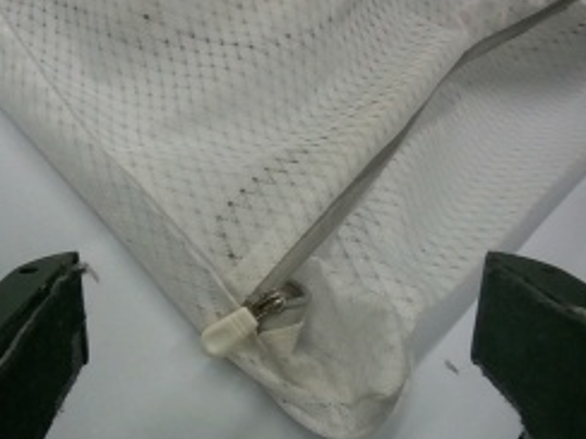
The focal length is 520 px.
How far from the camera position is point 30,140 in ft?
0.70

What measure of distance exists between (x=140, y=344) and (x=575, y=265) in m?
0.17

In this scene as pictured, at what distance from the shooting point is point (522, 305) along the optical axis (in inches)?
3.24

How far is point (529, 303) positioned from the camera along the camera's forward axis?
3.17 inches

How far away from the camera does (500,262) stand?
90 mm

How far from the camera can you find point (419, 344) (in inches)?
7.17

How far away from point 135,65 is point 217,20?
47mm

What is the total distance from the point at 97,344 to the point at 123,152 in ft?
0.26

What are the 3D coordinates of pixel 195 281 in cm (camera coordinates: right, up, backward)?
(-3.4, -2.2, -18.0)

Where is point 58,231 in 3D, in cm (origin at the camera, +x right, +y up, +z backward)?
(-9.0, -0.4, -19.1)

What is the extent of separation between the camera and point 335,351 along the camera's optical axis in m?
0.17

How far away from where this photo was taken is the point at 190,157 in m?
0.21

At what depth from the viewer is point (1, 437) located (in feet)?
0.21

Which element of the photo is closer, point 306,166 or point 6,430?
point 6,430

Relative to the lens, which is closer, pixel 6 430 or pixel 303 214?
pixel 6 430

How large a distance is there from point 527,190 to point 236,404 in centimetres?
16.2
